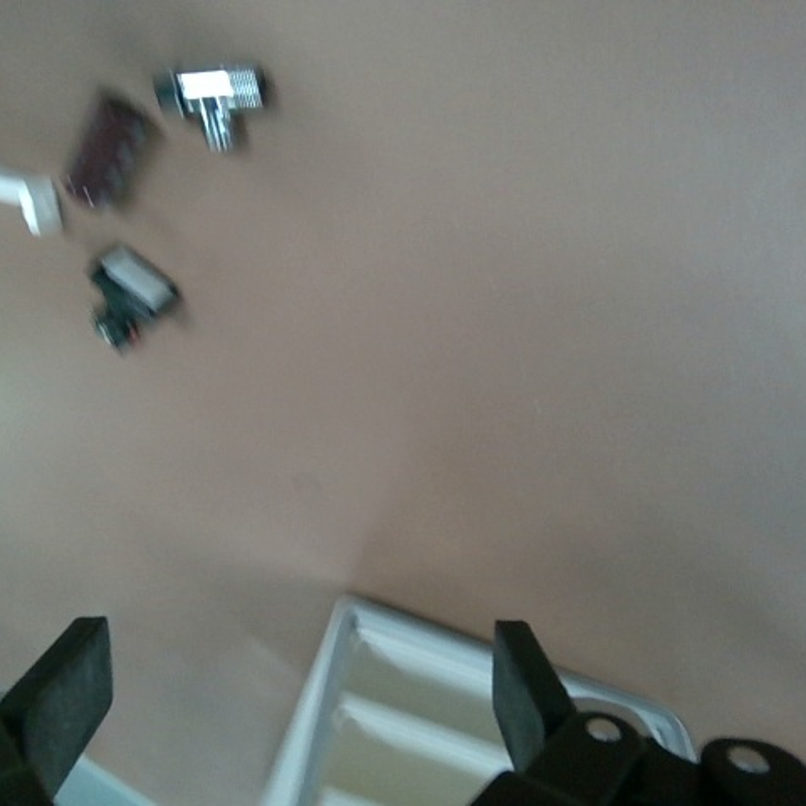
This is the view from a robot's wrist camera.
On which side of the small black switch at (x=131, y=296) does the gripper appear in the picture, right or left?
right
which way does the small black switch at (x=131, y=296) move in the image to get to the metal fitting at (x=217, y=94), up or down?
up
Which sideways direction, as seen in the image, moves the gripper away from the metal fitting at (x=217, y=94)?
right
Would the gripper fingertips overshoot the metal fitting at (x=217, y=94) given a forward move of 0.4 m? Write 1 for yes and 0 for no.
1
